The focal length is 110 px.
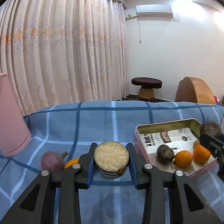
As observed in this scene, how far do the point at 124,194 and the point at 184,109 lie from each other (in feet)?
1.002

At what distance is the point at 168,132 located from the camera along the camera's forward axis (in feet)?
0.851

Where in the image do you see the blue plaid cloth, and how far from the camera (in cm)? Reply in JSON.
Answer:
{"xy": [110, 124], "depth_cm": 28.8}

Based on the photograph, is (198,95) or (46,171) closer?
(46,171)

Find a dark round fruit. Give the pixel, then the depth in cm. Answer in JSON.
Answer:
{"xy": [165, 152], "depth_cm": 17.7}

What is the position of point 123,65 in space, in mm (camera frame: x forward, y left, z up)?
(2145, -256, 1003)

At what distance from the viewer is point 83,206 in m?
0.113

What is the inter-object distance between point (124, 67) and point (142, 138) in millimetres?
2201

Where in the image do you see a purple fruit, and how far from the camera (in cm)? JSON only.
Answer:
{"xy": [51, 161], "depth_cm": 15.1}

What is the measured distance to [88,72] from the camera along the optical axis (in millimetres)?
1363

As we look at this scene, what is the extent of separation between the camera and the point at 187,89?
119.8cm

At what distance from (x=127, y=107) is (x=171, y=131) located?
0.476 feet

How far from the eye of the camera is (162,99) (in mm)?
2365

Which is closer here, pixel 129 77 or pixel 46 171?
pixel 46 171

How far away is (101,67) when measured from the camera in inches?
61.17

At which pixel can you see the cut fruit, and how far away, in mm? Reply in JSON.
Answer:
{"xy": [111, 156], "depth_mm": 93}

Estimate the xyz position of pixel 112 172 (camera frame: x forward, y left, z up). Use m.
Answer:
(0.082, -0.001, -0.052)

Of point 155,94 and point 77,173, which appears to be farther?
point 155,94

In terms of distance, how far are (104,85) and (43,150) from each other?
1.573 metres

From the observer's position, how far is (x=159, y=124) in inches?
9.48

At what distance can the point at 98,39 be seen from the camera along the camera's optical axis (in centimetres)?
133.1
